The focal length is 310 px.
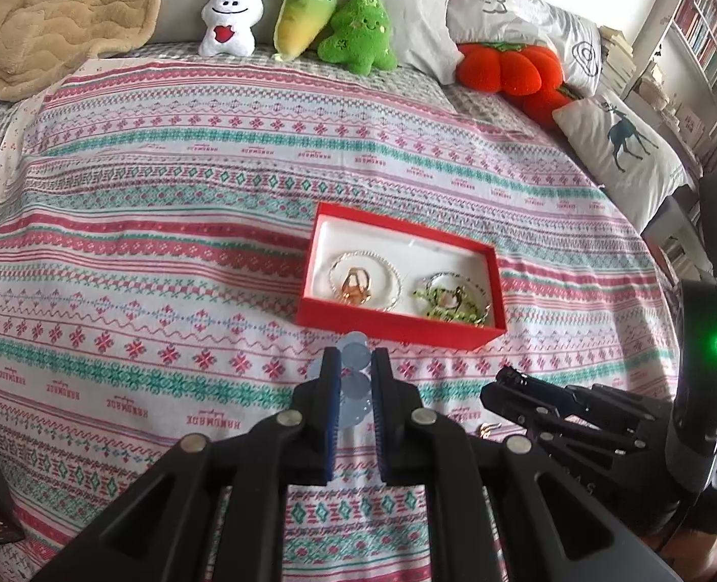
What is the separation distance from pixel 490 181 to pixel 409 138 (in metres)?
0.14

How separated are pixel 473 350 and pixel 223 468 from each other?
0.28 meters

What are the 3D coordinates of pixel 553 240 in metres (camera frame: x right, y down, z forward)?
(0.320, -0.080, 0.434)

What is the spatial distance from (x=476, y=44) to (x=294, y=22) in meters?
0.54

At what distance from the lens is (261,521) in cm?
4.5

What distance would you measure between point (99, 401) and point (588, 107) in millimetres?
1108

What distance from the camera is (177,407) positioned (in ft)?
0.62

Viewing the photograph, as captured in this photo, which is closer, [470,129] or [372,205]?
[372,205]

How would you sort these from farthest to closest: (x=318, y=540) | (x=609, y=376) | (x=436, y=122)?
(x=436, y=122) > (x=609, y=376) > (x=318, y=540)

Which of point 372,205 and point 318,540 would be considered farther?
point 372,205

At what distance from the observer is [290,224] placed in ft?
1.00

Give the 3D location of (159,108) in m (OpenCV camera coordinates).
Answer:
(-0.278, -0.253, 0.314)

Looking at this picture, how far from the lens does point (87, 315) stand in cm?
18.3

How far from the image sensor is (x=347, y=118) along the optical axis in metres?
0.39

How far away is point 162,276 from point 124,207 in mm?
110

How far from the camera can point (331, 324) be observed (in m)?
0.26

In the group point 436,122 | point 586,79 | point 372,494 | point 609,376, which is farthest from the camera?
point 586,79

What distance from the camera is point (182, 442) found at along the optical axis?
65 millimetres

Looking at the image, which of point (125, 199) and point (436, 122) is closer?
point (125, 199)

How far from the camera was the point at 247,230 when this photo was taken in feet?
0.91

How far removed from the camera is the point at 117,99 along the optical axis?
0.29 m

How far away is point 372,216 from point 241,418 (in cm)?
20.1

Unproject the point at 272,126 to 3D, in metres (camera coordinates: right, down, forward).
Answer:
(-0.112, -0.215, 0.358)
